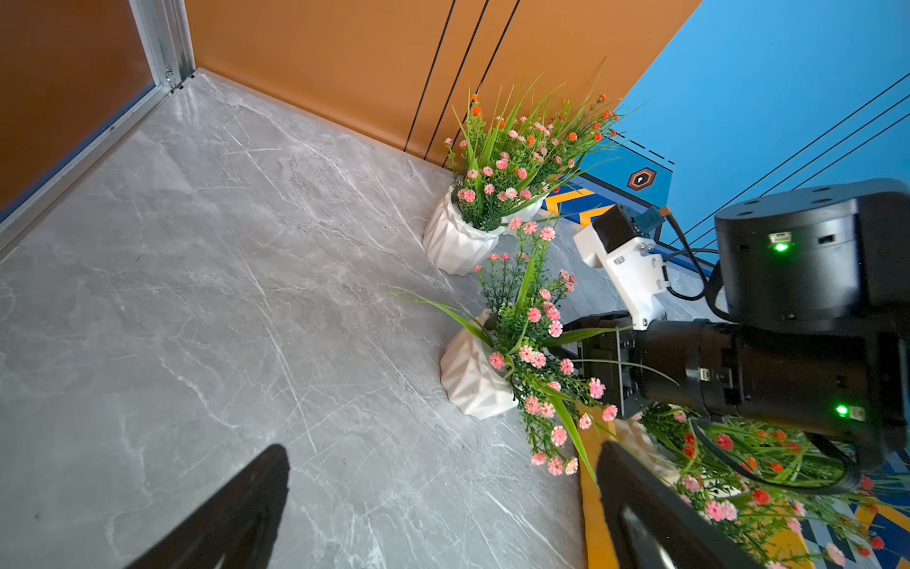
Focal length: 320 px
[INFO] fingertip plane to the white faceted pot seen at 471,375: 17.5 centimetres
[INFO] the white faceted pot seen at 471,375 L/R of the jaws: right
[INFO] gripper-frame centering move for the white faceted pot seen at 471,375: right: 2.6 centimetres / down: 13.1 centimetres
